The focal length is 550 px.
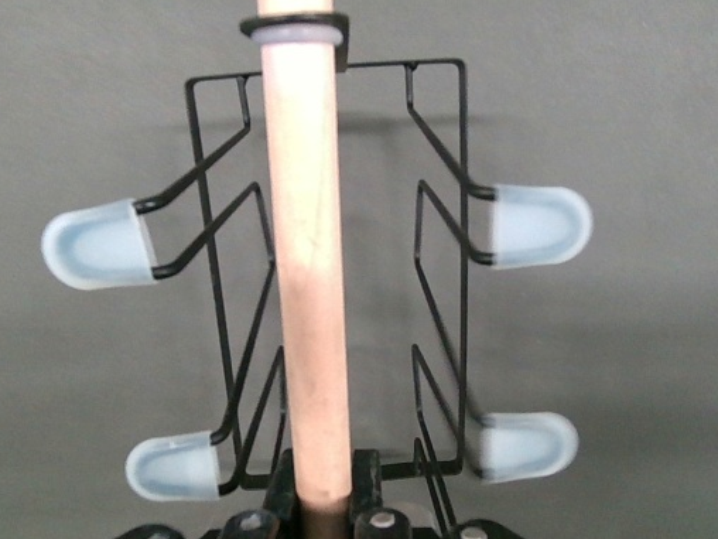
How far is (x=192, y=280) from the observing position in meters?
0.352

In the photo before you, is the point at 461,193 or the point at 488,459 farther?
the point at 461,193

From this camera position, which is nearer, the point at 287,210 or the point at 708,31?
the point at 287,210

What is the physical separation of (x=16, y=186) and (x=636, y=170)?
38.7 centimetres

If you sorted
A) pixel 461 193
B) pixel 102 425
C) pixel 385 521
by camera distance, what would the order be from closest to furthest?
pixel 385 521 → pixel 461 193 → pixel 102 425

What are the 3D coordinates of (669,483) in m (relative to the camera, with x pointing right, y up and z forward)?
(0.225, -0.155, 0.384)

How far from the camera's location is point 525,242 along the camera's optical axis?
0.145 meters

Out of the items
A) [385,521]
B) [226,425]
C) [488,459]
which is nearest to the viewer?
[385,521]

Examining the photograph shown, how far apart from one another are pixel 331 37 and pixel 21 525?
0.416m

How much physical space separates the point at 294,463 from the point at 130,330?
259 mm

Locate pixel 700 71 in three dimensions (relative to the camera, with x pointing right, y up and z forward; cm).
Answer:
(21.0, 12.2, 33.9)

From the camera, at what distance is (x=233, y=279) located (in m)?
0.352

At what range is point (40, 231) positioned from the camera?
0.344 meters

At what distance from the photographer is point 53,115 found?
13.12 inches

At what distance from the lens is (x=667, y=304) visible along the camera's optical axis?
0.362 m

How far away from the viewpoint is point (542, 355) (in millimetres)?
366

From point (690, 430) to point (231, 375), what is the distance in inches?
12.70

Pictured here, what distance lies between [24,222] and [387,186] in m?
0.227

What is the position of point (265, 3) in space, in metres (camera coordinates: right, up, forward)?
(-0.019, 0.053, 0.111)

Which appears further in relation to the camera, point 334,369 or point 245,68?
point 245,68

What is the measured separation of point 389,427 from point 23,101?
0.306 metres

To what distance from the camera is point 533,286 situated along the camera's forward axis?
35.8cm

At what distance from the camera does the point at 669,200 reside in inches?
13.82
